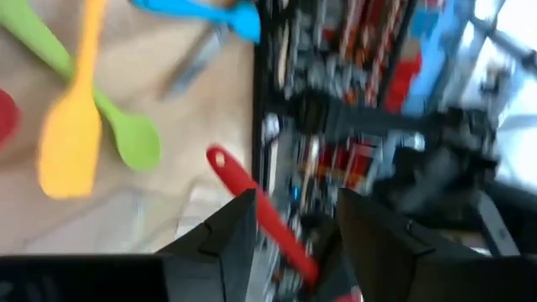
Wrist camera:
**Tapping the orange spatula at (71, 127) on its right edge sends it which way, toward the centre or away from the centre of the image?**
Away from the centre.

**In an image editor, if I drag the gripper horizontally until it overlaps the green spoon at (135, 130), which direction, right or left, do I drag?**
Left.

